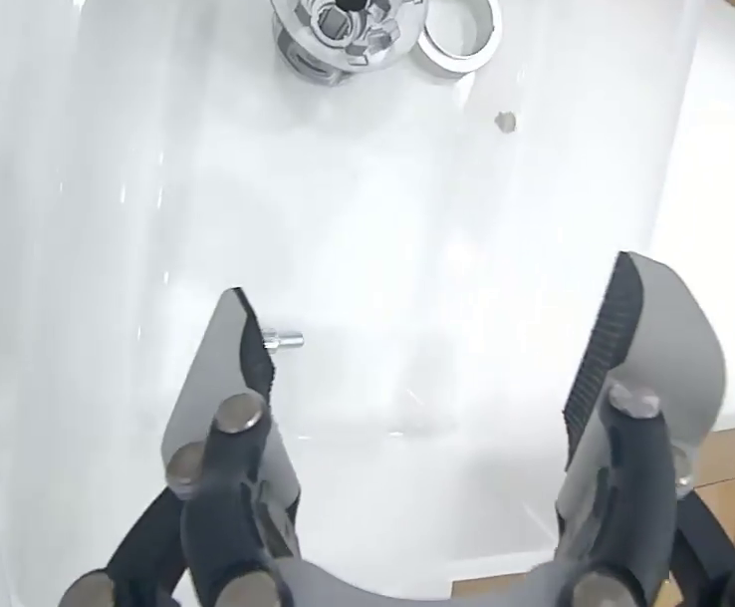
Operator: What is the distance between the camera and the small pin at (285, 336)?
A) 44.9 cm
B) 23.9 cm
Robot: B
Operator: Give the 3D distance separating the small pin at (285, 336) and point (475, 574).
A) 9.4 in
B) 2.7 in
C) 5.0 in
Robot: C
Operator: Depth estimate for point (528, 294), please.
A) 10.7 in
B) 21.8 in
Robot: A
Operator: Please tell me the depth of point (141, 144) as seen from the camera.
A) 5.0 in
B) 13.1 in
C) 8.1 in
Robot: C
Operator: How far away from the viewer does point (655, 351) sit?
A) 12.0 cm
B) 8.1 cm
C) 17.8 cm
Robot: B
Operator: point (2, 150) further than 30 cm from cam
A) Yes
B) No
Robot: B
